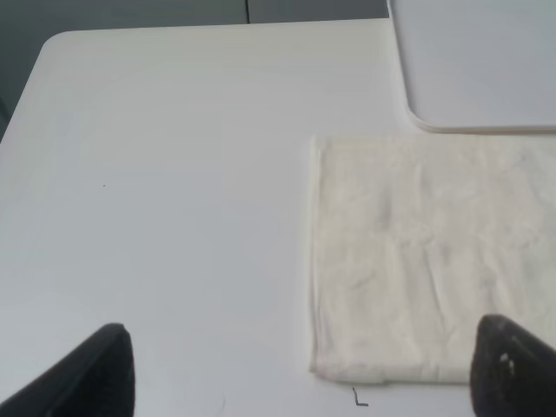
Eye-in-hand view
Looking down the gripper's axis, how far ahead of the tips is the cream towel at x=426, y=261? 25.4 centimetres.
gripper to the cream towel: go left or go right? Right.
